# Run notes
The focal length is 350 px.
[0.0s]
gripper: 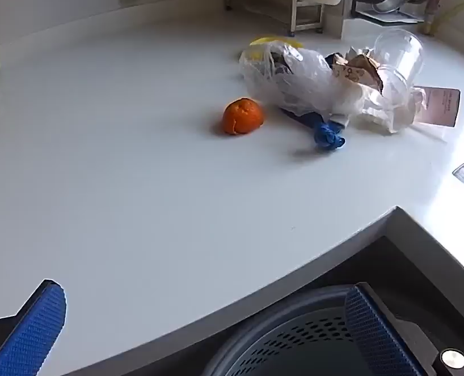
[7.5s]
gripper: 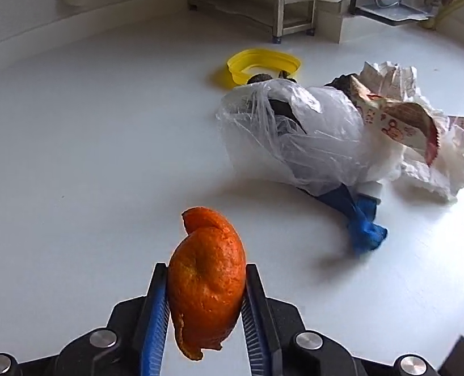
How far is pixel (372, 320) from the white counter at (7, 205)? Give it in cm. 26.3
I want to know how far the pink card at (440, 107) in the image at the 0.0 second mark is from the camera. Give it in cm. 34.4
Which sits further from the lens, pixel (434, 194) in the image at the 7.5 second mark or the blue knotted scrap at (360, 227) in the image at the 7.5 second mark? pixel (434, 194) in the image at the 7.5 second mark
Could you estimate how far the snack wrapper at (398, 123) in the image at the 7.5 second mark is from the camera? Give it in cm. 20.1
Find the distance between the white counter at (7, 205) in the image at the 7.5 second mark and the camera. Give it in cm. 22.6
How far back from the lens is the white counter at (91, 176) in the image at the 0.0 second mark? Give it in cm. 28.7
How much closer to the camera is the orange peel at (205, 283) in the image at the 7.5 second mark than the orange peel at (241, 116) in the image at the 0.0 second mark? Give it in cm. 22.2
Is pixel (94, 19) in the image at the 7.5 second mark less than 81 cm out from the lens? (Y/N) Y.
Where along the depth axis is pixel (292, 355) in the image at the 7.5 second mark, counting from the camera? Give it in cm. 7.7
